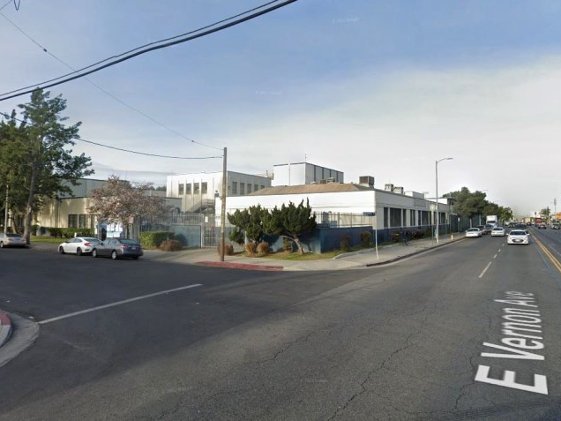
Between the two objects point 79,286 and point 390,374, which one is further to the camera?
point 79,286

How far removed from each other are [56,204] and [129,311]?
4949 centimetres

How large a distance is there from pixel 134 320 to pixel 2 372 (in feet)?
9.74

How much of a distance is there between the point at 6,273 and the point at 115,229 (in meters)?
19.4

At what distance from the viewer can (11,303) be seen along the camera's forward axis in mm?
12917

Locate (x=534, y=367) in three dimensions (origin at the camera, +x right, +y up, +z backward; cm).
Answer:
(329, -203, -530)

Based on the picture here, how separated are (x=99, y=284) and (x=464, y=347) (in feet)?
42.5

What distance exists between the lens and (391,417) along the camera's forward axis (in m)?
4.11

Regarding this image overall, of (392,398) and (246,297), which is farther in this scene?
(246,297)

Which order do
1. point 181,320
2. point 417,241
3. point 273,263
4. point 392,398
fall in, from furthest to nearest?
point 417,241
point 273,263
point 181,320
point 392,398

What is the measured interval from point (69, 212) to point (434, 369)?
5446 cm

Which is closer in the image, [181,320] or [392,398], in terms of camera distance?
[392,398]

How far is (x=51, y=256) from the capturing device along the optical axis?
28831mm

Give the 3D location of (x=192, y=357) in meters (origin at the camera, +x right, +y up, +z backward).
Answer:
(-1.28, -2.17, -6.57)

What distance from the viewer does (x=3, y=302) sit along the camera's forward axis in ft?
42.9

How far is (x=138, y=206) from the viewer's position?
36.2 meters

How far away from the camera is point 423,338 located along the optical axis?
696cm

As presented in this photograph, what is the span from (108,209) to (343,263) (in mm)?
21925

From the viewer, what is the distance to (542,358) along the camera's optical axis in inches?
222

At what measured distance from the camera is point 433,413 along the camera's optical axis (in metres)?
4.14

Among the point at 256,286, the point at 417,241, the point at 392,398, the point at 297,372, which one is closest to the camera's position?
the point at 392,398

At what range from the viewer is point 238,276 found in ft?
56.7

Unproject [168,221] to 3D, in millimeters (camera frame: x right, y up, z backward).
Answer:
(-9184, -878, -36796)
